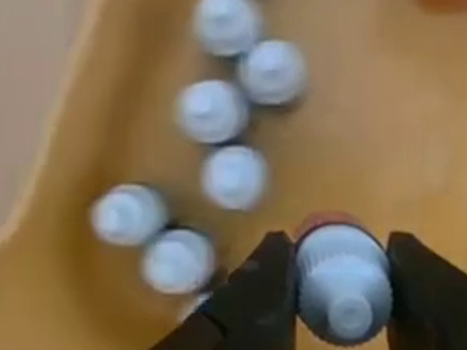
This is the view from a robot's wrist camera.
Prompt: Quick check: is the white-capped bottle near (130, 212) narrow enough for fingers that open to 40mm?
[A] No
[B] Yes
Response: [B] Yes

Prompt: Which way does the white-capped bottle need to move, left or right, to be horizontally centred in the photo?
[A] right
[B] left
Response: [A] right

